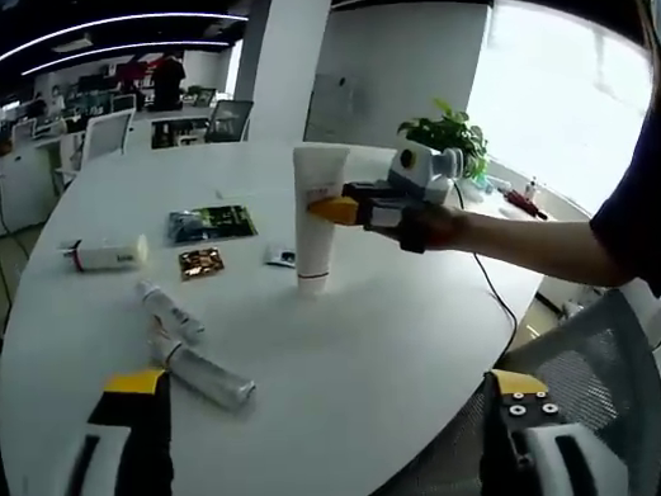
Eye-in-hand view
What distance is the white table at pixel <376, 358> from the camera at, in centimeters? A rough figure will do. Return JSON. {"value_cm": 28}
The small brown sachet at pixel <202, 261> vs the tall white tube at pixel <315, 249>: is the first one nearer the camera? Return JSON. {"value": false}
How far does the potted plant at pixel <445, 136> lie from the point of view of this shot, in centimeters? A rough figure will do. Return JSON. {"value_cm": 92}
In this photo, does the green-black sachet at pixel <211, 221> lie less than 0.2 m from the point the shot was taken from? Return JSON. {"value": false}
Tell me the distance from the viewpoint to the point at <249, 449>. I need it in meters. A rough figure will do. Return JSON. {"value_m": 0.17}
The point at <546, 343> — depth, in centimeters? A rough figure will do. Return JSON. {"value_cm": 24}
